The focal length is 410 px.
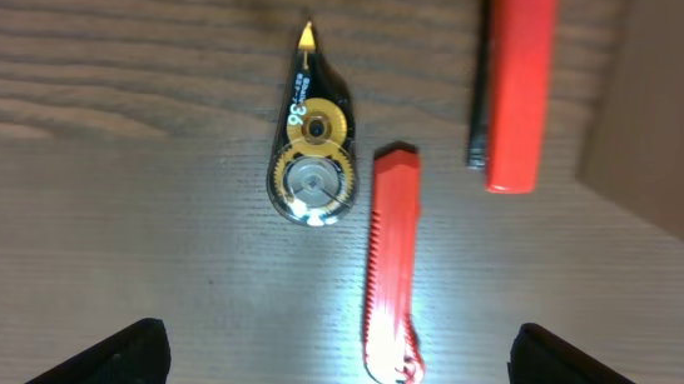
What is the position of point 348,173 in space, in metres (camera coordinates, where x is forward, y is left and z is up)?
(0.211, -0.004, 0.010)

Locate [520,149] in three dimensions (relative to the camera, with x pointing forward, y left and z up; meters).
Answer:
(0.174, -0.076, 0.018)

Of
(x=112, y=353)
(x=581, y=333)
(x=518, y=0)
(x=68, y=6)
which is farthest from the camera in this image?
(x=581, y=333)

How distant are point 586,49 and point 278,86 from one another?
153 millimetres

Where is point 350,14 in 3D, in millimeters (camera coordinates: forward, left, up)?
(194, -4, 84)

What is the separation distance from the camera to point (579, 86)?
0.678 ft

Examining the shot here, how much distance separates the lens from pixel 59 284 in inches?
9.48

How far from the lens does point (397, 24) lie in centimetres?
19.6

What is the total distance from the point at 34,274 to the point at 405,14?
0.256 meters

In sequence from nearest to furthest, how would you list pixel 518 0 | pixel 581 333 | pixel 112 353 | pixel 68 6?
1. pixel 112 353
2. pixel 518 0
3. pixel 68 6
4. pixel 581 333

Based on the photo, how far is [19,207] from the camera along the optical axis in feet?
0.736

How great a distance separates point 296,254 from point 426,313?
8.9 cm

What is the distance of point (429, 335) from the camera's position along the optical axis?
0.840 feet

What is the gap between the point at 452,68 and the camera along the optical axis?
203 millimetres

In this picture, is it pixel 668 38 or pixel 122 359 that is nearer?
pixel 122 359

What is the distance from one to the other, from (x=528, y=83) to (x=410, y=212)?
0.084 meters

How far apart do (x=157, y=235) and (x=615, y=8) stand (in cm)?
26.4

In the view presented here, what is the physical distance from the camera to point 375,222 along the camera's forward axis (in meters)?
0.220

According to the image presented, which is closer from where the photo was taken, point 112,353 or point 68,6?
point 112,353

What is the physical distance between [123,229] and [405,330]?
17.3cm

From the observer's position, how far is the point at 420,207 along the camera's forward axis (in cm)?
22.6

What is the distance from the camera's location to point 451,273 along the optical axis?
0.791ft

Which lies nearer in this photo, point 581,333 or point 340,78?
point 340,78
